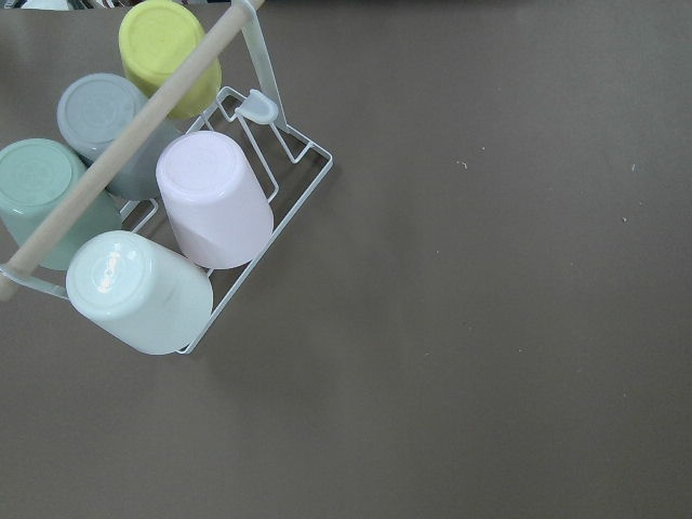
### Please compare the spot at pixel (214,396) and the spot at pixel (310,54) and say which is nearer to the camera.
The spot at pixel (214,396).

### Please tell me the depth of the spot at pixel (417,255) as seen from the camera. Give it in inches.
19 inches.

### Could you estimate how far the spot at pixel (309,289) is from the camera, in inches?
18 inches.

